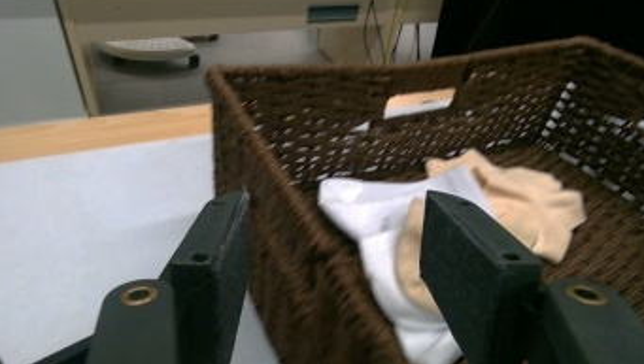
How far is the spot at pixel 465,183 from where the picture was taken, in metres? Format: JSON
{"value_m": 0.36}
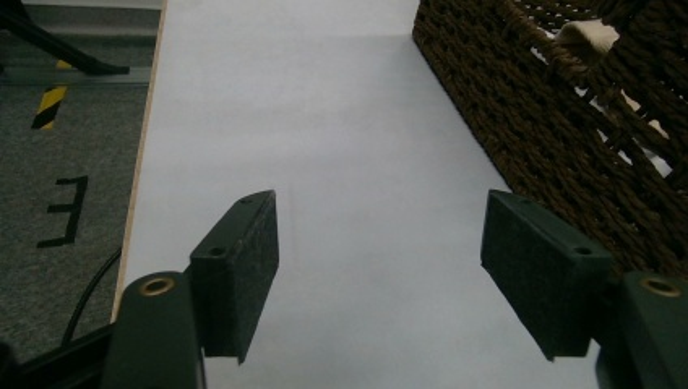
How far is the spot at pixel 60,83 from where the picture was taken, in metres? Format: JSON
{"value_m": 1.11}
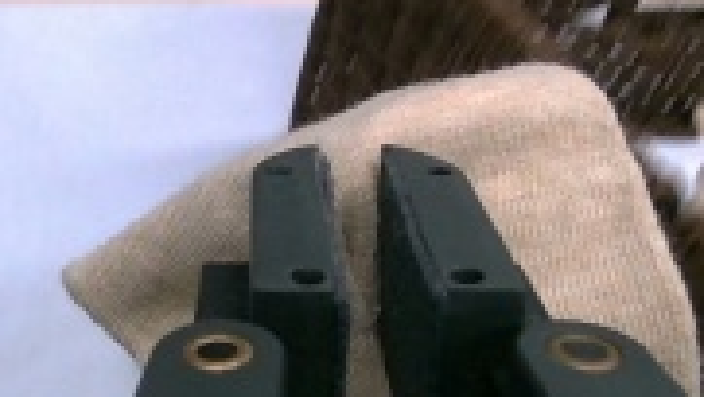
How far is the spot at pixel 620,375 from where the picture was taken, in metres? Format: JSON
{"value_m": 0.07}
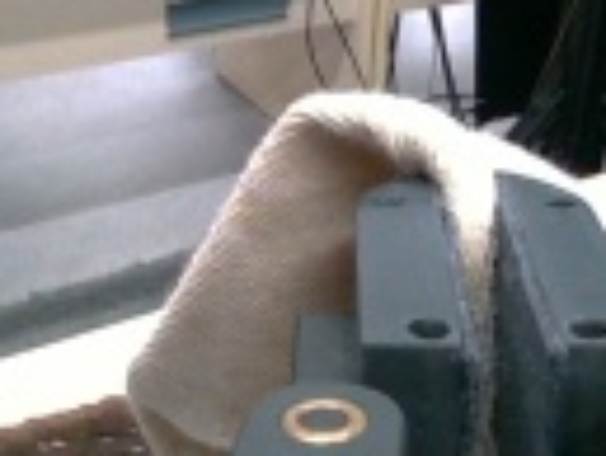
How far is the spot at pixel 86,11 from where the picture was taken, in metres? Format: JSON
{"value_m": 1.52}
